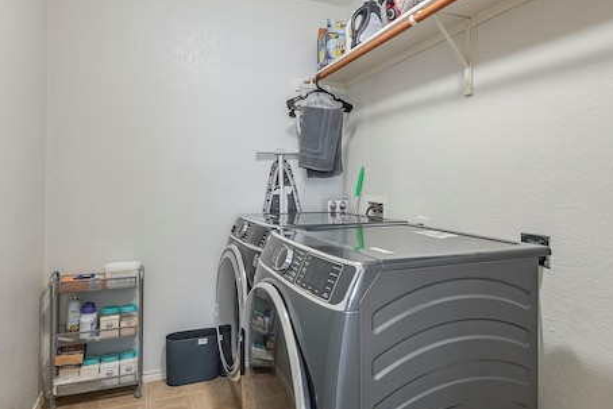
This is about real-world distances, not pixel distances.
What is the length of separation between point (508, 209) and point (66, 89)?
93.0 inches

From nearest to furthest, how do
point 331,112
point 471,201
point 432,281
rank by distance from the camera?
point 432,281 < point 471,201 < point 331,112

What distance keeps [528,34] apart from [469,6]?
0.83 ft

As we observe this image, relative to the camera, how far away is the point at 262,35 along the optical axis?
240cm

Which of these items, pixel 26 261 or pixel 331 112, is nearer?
pixel 26 261

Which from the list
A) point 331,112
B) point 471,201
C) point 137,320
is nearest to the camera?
point 471,201

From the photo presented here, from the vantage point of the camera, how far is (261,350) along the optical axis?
1.16 m

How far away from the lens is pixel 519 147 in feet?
4.51

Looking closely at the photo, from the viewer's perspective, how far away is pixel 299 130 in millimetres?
2386

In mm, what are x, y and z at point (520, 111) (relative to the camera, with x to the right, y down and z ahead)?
(808, -356, 1372)

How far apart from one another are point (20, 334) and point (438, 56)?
94.8 inches

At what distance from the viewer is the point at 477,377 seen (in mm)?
1025

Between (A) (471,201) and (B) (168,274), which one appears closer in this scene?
(A) (471,201)

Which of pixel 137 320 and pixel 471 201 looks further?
pixel 137 320

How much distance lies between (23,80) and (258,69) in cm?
136

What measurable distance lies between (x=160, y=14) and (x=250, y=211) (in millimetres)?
1396

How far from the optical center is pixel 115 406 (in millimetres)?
1898

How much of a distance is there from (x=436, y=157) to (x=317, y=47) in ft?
3.94

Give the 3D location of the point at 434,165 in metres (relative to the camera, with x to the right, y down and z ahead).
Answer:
(0.63, -0.20, 1.77)

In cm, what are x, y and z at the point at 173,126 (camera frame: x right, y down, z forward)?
(-87, -51, 219)

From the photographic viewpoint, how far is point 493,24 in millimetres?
1471

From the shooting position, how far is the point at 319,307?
0.88 meters

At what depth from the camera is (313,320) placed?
886 millimetres
